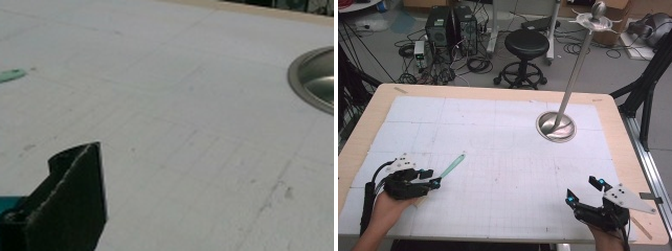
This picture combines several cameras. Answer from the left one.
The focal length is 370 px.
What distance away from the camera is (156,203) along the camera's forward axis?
23.5cm

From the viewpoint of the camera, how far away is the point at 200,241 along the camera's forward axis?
0.21 metres

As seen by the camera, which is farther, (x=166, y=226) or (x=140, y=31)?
(x=140, y=31)

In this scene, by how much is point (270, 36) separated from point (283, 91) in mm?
129

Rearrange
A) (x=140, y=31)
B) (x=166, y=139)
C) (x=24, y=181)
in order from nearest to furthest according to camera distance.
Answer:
(x=24, y=181) < (x=166, y=139) < (x=140, y=31)

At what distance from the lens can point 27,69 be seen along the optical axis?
41.9 centimetres

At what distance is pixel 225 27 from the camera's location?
1.535 ft

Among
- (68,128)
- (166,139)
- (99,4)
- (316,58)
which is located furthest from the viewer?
(99,4)

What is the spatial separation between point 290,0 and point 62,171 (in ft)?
6.05

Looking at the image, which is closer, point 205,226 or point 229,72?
point 205,226

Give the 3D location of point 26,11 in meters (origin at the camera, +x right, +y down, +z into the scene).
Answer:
(-0.209, -0.171, 0.589)

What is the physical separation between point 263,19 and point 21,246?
47.2 centimetres

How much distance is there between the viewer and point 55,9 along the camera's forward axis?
1.916ft

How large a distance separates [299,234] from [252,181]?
50mm

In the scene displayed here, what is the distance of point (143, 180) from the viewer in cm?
25.4

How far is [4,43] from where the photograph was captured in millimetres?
487

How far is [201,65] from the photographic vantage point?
38.8cm

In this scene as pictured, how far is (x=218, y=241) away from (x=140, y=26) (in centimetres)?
35.7

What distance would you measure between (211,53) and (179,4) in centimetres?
18.4

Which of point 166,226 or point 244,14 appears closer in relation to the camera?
point 166,226

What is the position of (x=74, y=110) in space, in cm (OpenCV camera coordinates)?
(-8.1, -1.3, 33.9)

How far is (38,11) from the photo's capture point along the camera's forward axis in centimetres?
58.5

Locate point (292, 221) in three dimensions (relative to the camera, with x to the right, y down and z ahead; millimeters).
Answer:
(75, 57, 211)
